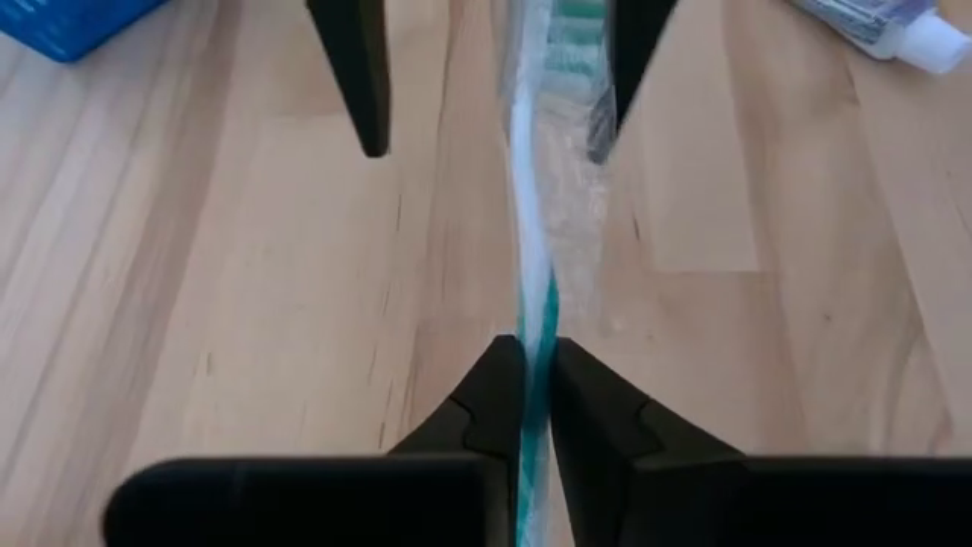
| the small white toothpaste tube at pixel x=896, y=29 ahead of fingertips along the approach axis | 13 centimetres |
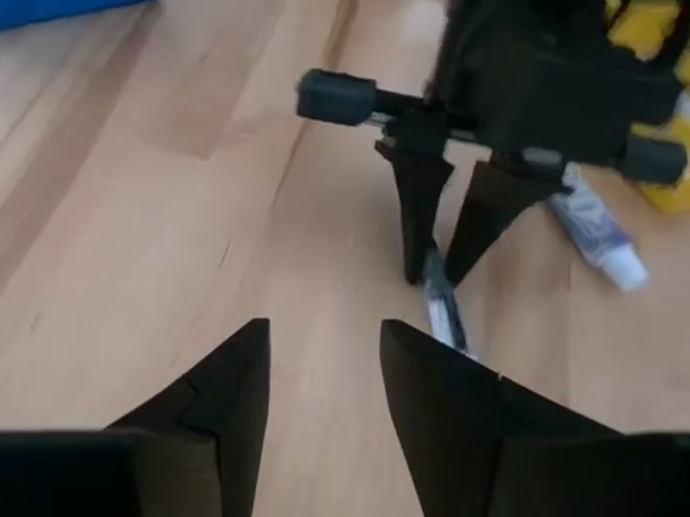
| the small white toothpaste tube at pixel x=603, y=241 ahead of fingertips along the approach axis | 17 centimetres |
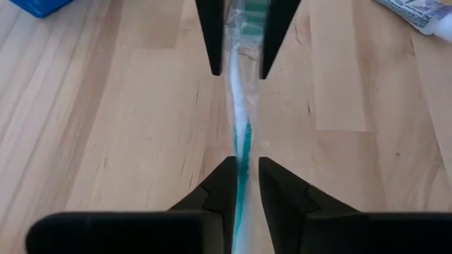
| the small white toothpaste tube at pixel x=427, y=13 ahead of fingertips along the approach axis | 13 centimetres |
